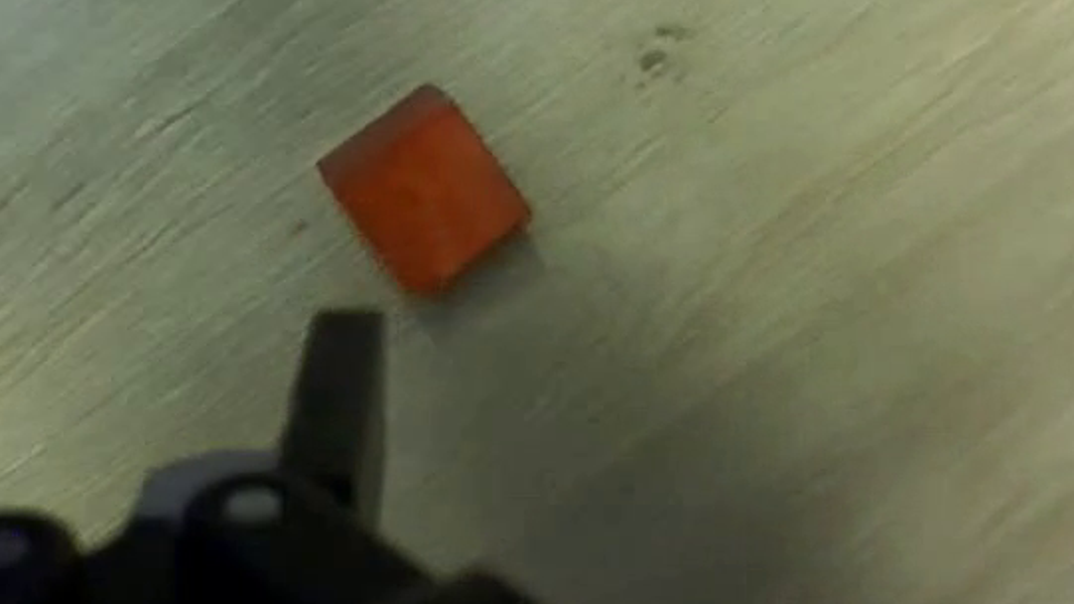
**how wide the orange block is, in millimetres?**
41 mm

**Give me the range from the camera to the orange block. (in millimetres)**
398 mm

